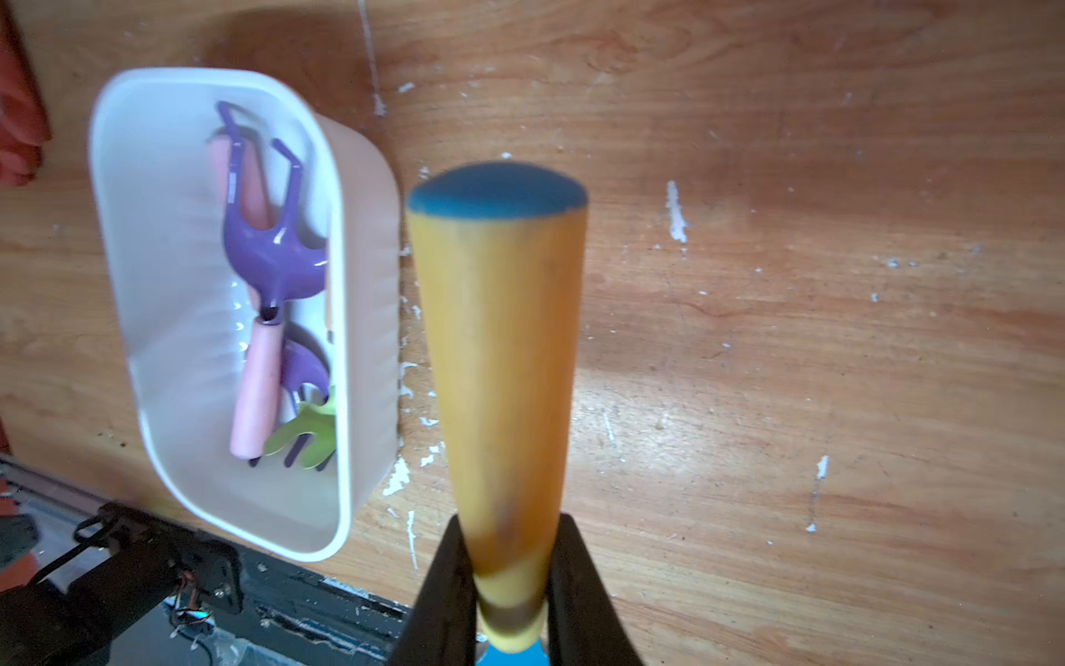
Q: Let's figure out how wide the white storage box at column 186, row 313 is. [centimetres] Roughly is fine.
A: 17 cm, roughly.
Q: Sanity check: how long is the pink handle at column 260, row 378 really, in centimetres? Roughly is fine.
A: I'd guess 10 cm.
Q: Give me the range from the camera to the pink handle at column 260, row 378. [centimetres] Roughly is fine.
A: About 26 cm from the camera.
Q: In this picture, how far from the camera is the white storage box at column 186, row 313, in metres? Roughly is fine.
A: The white storage box at column 186, row 313 sits about 0.25 m away.
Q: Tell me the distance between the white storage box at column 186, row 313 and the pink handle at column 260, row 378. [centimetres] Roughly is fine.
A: Just about 6 cm.
